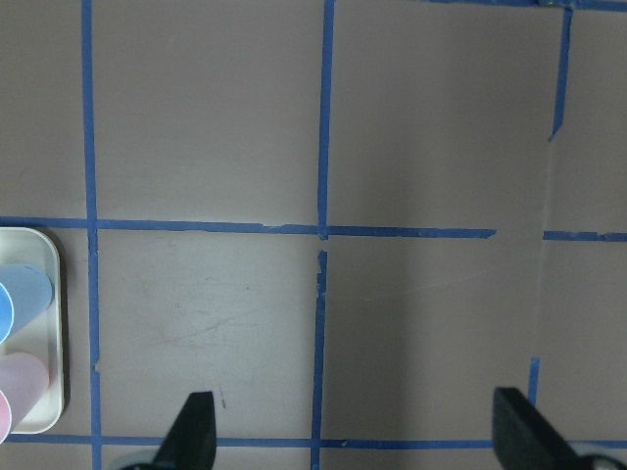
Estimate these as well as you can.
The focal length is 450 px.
Q: What distance separates the IKEA cup at (24,286) from the camera?
A: 0.42 m
Q: Which way is the IKEA cup at (24,286) from the gripper, left or right?
A: left
